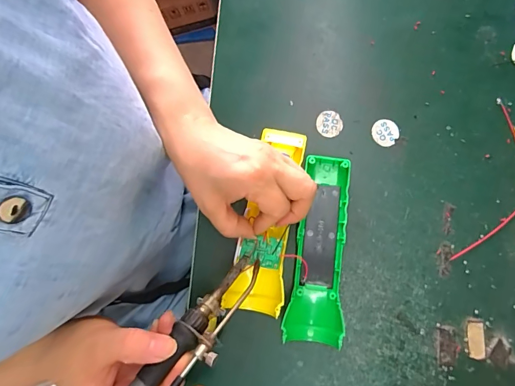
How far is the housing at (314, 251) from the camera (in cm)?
33.3
